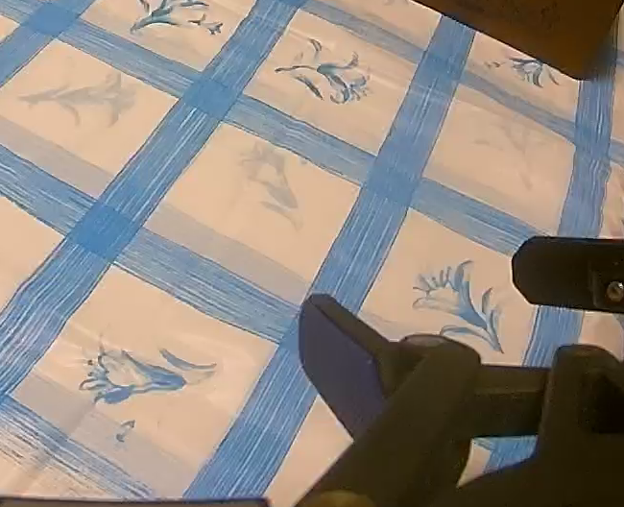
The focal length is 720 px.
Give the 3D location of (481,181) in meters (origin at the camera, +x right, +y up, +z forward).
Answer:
(0.100, 0.039, 0.413)

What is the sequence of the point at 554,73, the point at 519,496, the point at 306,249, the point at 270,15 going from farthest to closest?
1. the point at 554,73
2. the point at 270,15
3. the point at 306,249
4. the point at 519,496

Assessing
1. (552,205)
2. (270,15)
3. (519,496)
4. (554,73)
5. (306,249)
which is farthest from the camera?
(554,73)

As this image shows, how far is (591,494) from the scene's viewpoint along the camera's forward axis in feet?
0.227

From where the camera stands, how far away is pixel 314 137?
40.5cm

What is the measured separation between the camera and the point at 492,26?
49.2 cm

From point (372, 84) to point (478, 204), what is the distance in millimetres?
101

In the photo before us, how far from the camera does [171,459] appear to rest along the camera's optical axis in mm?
291

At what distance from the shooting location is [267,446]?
0.304 m

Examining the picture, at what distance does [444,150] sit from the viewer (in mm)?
420

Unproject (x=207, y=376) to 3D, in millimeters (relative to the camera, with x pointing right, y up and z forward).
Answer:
(-45, -55, 316)

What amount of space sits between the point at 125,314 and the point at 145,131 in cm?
11.3

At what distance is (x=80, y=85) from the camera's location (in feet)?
1.269

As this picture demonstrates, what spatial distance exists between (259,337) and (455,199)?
145 millimetres

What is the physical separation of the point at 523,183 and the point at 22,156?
0.944 feet

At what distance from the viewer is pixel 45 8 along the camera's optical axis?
0.415m

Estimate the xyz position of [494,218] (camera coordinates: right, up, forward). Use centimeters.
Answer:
(10.5, 1.7, 40.2)

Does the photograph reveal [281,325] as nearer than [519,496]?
No

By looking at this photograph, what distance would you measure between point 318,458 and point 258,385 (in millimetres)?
43

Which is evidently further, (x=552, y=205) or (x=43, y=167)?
(x=552, y=205)

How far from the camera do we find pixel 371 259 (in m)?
0.370

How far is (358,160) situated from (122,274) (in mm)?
150

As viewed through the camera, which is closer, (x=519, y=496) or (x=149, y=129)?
(x=519, y=496)
